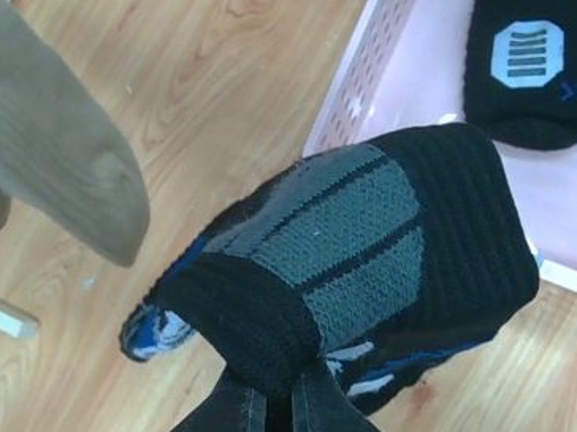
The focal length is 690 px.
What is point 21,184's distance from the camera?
0.242 metres

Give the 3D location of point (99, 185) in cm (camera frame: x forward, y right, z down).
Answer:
(29.1, -8.0, -1.2)

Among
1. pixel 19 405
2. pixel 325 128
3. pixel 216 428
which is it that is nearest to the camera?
pixel 216 428

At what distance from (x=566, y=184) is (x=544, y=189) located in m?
0.014

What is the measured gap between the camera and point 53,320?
493 mm

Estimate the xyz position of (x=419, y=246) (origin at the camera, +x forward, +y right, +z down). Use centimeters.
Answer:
(14.0, 2.7, 0.6)

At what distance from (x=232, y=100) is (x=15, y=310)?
21.8 cm

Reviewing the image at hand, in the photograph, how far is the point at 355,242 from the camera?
132mm

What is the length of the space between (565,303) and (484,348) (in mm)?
59

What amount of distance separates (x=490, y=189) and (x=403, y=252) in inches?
1.10

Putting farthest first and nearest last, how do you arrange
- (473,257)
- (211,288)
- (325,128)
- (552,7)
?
(552,7) > (325,128) > (473,257) > (211,288)

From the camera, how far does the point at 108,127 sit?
31.1 centimetres

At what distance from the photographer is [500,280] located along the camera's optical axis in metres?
0.151

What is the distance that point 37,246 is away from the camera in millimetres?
506

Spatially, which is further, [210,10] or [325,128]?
[210,10]

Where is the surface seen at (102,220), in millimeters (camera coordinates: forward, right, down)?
(288, -78, 2)

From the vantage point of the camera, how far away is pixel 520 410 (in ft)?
1.400

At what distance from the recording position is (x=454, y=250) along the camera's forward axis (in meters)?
0.145

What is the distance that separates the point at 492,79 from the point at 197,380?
0.280 metres

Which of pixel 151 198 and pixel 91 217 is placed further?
pixel 151 198

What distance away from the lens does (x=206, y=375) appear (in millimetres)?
466

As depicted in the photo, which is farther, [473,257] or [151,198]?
[151,198]

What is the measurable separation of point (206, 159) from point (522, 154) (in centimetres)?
21.6
